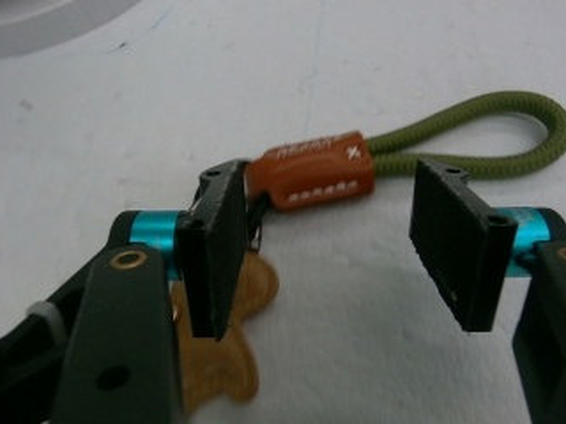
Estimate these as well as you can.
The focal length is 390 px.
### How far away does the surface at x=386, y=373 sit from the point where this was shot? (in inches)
Approximately 3.9 in

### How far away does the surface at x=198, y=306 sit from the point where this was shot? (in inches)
Approximately 3.1 in

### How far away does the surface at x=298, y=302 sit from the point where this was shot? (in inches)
Approximately 4.4 in

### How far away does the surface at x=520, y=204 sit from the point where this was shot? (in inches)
Approximately 4.5 in

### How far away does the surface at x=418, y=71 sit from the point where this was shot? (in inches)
Approximately 5.6 in

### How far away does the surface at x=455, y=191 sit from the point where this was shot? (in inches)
Approximately 3.3 in

